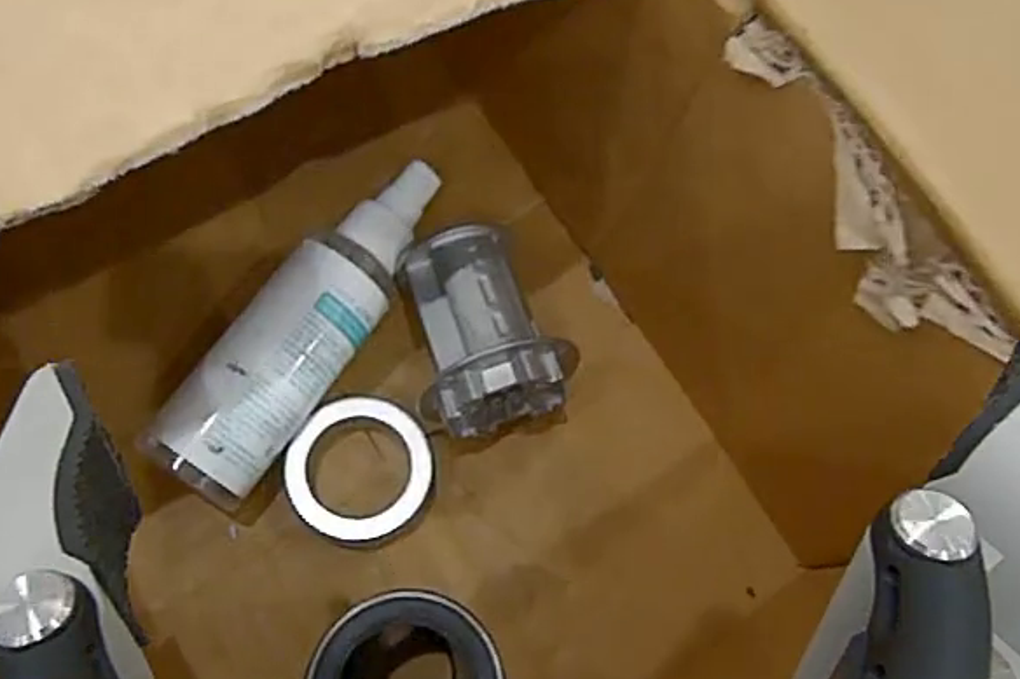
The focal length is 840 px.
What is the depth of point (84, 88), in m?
0.170
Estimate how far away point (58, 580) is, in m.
0.081
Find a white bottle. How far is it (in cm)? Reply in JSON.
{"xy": [322, 302], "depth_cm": 28.4}
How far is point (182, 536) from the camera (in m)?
0.279
